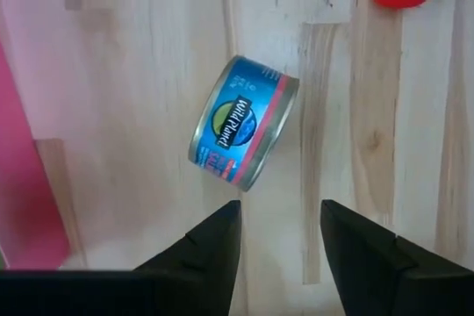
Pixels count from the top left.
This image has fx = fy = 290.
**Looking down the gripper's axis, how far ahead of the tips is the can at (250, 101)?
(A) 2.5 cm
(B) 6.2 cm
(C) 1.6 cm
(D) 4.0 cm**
B

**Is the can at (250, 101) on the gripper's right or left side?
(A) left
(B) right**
A

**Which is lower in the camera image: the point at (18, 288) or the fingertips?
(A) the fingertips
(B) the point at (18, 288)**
B

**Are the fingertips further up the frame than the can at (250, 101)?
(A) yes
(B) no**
B

